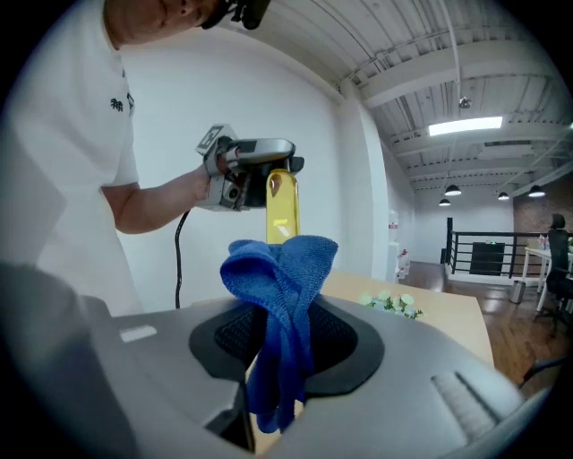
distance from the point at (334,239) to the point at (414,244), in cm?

563.5 centimetres

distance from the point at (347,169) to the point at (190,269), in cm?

145.5 centimetres

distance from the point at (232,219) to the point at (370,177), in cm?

117.3 centimetres

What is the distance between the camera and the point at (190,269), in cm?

53.3 centimetres

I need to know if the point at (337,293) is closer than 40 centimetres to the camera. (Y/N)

N

